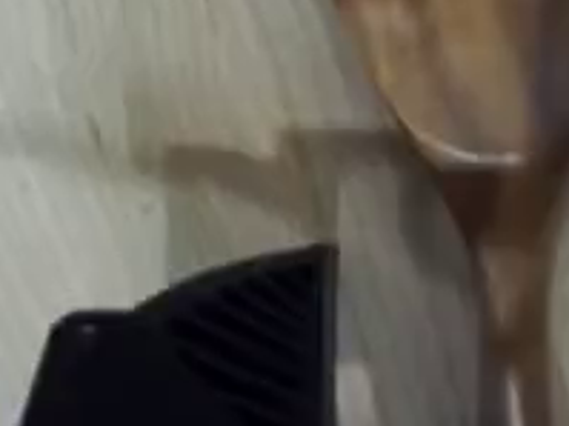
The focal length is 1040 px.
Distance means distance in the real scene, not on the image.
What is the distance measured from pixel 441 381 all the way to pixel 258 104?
0.234 ft

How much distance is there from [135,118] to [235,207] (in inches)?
1.05

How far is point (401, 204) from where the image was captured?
20.8 cm

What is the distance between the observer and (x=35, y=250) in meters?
0.222

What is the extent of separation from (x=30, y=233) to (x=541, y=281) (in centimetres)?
10.5

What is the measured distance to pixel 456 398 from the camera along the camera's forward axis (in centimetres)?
22.3

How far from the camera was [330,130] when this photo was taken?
8.05 inches

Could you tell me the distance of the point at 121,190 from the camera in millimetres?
215

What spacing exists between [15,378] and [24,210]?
0.133ft

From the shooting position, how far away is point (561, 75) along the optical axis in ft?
0.592

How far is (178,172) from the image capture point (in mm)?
212

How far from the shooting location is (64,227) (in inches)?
8.63

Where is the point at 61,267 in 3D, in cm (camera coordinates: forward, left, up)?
(22.3, 4.7, -1.1)

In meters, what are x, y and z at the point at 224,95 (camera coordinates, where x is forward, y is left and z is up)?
(0.205, 0.012, 0.023)

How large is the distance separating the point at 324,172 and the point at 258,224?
1.8 centimetres

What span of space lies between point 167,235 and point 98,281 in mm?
19

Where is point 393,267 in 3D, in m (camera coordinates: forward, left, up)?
(0.214, -0.023, -0.011)

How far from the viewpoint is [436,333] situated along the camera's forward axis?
21.8 centimetres
